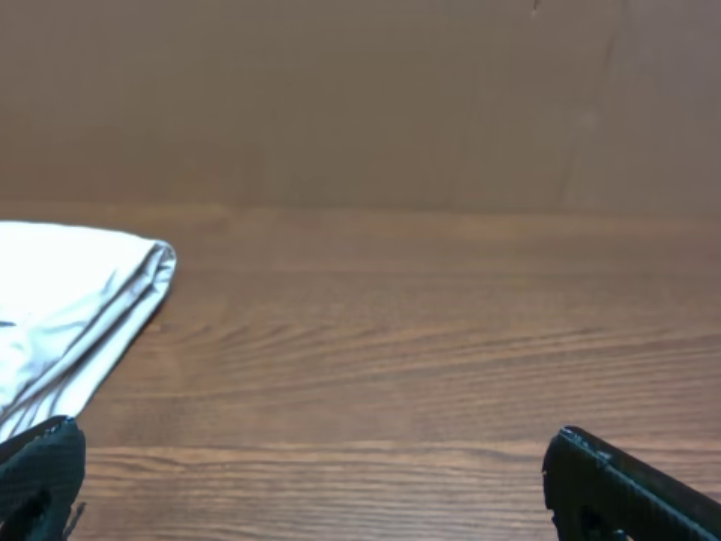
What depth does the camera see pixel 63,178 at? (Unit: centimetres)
It's about 55.2 centimetres away.
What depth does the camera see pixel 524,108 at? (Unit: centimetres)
It's about 58.2 centimetres away.
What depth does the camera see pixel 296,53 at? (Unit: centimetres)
It's about 51.6 centimetres away.
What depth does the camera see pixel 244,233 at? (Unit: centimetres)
It's about 52.6 centimetres away.
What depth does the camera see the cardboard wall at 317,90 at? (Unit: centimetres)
It's about 53.9 centimetres away.
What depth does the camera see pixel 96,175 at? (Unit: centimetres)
It's about 55.6 centimetres away.
